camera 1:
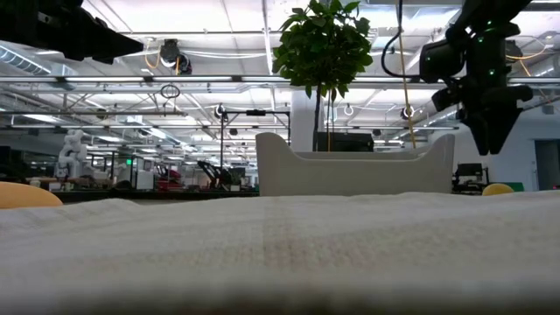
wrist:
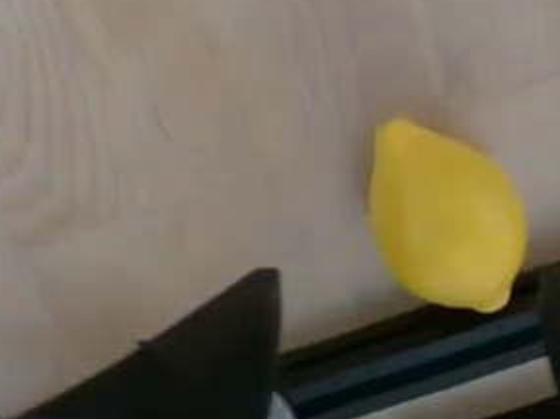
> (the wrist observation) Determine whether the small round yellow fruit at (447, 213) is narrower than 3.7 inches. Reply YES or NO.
YES
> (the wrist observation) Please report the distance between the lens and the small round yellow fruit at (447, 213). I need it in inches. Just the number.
6.5
